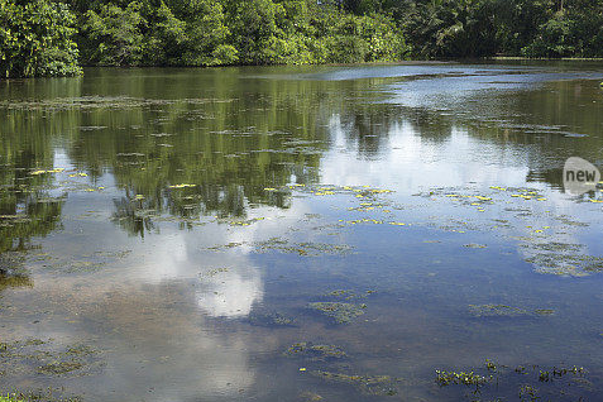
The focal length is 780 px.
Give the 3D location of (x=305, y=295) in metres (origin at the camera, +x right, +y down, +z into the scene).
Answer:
(0.03, 0.67, 5.58)

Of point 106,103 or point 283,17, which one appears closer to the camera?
point 106,103

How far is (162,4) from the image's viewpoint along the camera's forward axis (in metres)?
54.1

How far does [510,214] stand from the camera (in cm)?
796

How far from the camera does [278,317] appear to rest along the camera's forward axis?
16.9 ft

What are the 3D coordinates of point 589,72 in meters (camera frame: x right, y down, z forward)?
(15.32, -6.82, 40.41)

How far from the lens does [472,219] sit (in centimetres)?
777

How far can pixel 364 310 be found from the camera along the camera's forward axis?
5274mm

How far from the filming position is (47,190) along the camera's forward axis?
377 inches

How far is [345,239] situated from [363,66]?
173ft

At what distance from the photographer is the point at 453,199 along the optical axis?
8776 millimetres

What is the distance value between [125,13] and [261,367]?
51.2 meters

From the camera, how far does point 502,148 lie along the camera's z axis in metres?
12.8

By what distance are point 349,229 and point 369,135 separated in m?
7.56

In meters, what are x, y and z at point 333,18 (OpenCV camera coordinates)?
(2.86, -16.52, 69.64)

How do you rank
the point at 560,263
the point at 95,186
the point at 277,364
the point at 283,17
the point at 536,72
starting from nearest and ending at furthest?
the point at 277,364, the point at 560,263, the point at 95,186, the point at 536,72, the point at 283,17

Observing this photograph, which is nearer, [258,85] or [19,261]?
[19,261]

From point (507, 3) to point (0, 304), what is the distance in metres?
77.2

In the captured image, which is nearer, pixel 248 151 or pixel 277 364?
pixel 277 364

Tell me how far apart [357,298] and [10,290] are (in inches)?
99.7

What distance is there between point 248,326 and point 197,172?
5822mm

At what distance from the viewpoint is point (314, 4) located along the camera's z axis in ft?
228

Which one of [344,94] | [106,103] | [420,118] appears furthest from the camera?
[344,94]
